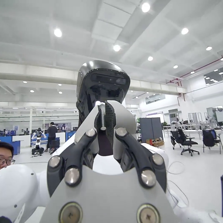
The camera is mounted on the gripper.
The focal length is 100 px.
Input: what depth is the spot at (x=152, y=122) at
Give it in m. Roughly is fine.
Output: about 3.9 metres
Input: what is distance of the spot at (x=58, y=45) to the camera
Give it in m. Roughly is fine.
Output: about 3.3 metres
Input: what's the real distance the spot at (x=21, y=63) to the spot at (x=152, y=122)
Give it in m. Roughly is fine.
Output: about 5.5 metres
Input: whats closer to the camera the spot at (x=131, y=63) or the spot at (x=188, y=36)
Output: the spot at (x=188, y=36)
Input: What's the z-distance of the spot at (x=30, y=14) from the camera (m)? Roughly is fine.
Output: about 2.3 metres
